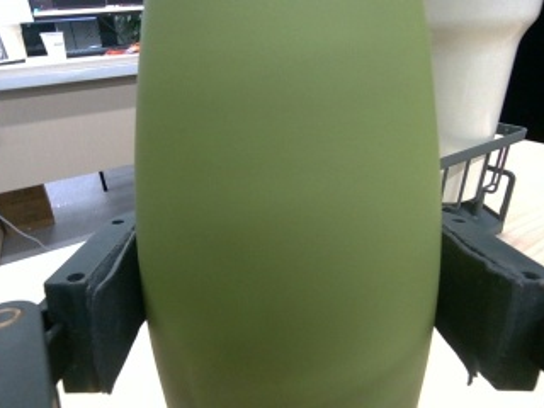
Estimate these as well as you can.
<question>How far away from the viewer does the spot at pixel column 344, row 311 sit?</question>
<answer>The depth is 6.6 centimeters.</answer>
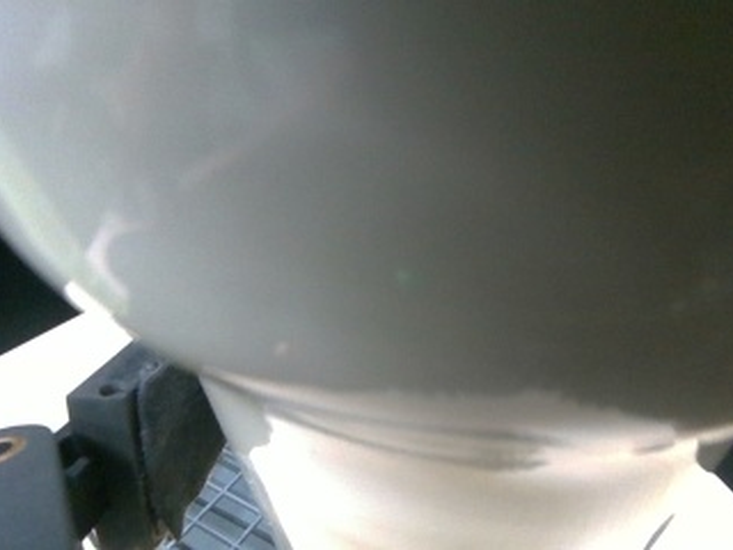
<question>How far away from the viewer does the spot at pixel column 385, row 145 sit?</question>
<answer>The depth is 4.1 centimeters.</answer>
